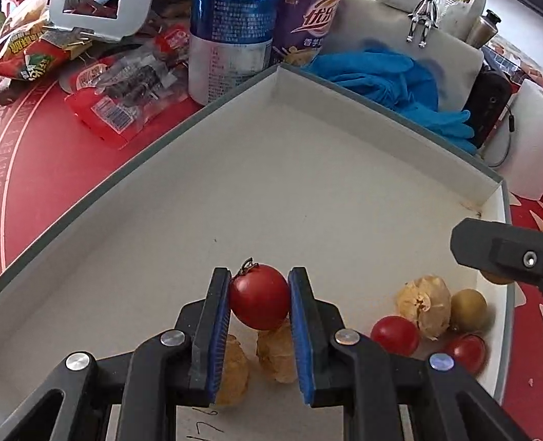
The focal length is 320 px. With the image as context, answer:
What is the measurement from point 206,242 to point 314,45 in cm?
19.1

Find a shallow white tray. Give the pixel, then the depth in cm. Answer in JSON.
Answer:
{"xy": [317, 177], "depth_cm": 20.5}

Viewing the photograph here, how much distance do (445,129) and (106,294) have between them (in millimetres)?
279

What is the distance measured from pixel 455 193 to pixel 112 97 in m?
0.277

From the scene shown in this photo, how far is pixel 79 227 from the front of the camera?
0.126m

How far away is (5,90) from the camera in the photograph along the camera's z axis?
0.742ft

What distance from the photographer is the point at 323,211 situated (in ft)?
0.616

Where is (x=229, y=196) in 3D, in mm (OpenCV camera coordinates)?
(-25, -14, 182)

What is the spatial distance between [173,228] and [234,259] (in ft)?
0.121

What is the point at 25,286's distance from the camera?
0.345 feet

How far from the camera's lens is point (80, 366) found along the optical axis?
0.209 ft

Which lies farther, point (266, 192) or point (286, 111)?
point (286, 111)

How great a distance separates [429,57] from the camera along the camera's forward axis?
0.233 meters

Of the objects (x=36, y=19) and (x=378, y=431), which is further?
(x=36, y=19)

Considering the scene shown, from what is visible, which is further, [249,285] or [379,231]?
[379,231]

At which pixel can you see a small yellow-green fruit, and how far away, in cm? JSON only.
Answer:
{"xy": [469, 309], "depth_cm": 13.4}

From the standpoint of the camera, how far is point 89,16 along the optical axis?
0.198m

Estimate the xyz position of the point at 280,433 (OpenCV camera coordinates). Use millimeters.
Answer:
(5, 88, 109)

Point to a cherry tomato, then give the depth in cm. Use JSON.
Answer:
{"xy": [259, 296], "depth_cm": 10.8}

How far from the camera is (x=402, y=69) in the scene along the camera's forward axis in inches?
9.14
